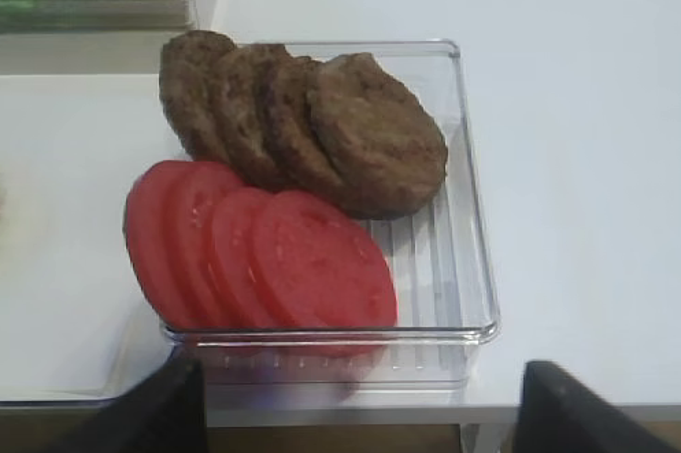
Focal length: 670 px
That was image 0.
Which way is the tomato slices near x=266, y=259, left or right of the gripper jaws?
left
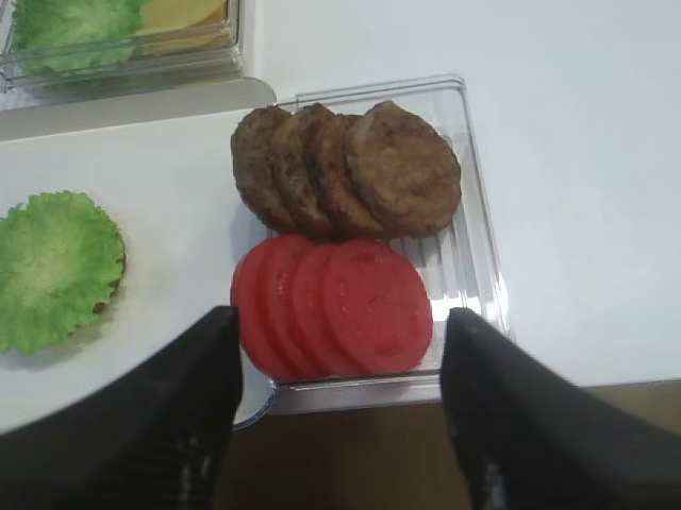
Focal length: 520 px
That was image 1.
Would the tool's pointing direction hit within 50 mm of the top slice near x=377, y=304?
no
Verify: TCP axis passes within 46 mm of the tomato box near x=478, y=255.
no
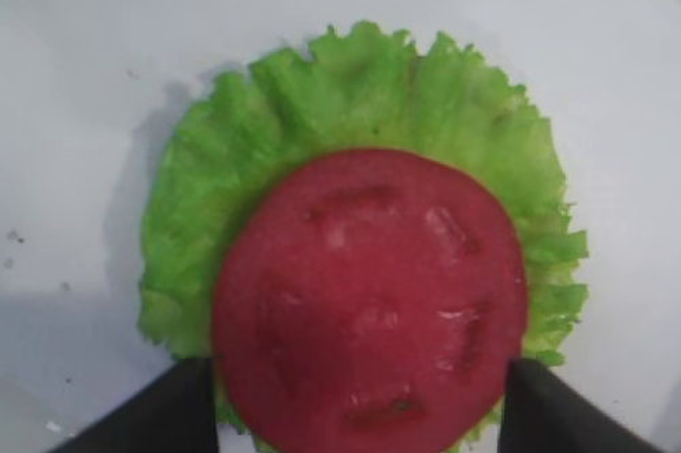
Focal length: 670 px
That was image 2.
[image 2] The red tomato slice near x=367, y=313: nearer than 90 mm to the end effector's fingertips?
yes
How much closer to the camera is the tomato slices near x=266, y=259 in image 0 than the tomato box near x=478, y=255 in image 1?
70 mm
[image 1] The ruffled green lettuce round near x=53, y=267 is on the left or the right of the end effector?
left
